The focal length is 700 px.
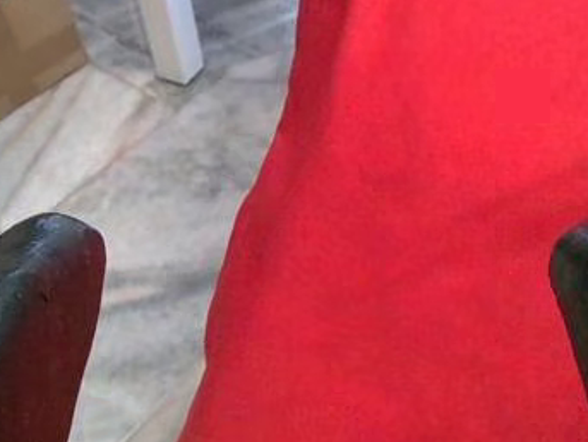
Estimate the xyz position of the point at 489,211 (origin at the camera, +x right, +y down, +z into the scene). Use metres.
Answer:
(0.072, -0.004, 0.260)

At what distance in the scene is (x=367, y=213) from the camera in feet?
0.960

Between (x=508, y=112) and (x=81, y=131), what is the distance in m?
0.755

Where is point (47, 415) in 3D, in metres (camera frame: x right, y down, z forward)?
(-0.028, 0.022, 0.080)

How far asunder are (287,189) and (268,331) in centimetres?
6.9

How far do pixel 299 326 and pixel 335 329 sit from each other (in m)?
0.021

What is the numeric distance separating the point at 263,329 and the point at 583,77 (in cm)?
18.3

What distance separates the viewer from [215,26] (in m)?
1.044

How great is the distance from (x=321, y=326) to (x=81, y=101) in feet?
2.415

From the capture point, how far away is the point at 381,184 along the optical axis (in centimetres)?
28.7

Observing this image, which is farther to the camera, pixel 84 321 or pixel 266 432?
pixel 266 432

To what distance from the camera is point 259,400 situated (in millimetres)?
345

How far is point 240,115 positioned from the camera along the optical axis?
913 millimetres

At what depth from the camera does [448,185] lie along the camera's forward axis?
10.61 inches

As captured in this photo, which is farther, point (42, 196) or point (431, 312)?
point (42, 196)

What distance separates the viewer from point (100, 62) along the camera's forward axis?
1.005 m

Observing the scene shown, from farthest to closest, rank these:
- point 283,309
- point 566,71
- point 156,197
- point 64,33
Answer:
point 64,33
point 156,197
point 283,309
point 566,71

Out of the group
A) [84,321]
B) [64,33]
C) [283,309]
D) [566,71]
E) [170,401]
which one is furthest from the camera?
[64,33]

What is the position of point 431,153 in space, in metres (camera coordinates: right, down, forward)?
(0.053, -0.026, 0.273)

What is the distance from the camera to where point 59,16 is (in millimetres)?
934

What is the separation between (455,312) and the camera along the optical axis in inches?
10.69

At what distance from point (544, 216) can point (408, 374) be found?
86mm

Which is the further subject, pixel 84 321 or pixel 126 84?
pixel 126 84
